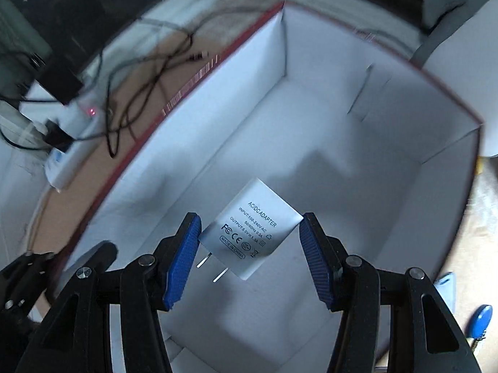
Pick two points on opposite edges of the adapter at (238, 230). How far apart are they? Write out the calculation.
Real size ≈ 3.3 cm
Edges: (219, 213), (267, 257)
Apparent size = √((267 − 219)² + (257 − 213)²) = 65 px
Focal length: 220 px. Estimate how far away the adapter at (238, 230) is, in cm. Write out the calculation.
Depth = focal length × real size / apparent size = 220 × 3.3 / 65 = 11.2 cm
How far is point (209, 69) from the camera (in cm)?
13.2
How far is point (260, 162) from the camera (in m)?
0.209
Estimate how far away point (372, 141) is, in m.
0.201
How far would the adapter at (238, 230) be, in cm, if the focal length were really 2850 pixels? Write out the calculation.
Depth = focal length × real size / apparent size = 2850 × 3.3 / 65 = 144.7 cm
